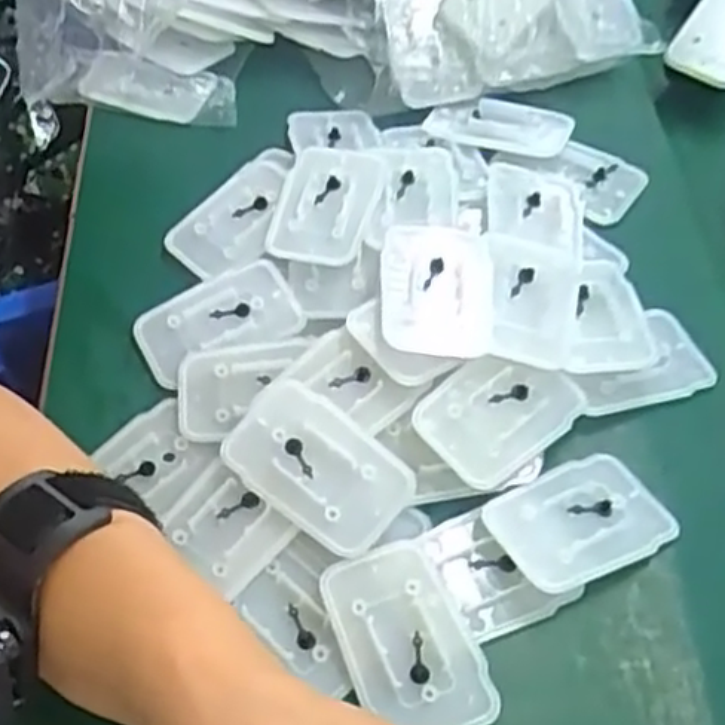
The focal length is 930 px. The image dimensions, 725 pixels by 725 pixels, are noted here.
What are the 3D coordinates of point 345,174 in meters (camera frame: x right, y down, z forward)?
(-0.011, -0.086, 0.437)

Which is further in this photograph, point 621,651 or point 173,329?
point 173,329

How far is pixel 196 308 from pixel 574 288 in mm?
162

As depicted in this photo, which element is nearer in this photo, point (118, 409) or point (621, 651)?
point (621, 651)

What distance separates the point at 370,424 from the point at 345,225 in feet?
0.340

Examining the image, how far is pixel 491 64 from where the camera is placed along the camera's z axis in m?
0.492

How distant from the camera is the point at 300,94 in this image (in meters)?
0.500

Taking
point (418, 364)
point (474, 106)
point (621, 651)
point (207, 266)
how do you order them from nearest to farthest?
point (621, 651), point (418, 364), point (207, 266), point (474, 106)

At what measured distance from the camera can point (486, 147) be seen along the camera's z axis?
1.553 ft

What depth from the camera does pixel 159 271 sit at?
42.6 cm

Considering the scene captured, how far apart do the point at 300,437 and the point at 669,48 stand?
291 mm

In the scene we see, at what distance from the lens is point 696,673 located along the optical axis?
1.084 ft

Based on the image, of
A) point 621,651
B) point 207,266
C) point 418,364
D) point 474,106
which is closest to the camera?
point 621,651

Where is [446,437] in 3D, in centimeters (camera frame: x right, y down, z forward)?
(3.0, 2.9, 35.8)

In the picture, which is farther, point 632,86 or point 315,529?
point 632,86

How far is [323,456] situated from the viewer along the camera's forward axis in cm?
34.9

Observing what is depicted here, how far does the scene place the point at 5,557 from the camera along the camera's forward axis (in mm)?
260

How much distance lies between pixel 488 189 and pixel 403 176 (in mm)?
41

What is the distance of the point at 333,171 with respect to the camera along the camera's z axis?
1.436 ft

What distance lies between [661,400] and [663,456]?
0.082 feet

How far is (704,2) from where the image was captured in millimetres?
513

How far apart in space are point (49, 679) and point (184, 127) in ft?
1.002

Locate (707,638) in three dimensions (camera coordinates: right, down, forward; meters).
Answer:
(0.118, 0.097, 0.337)
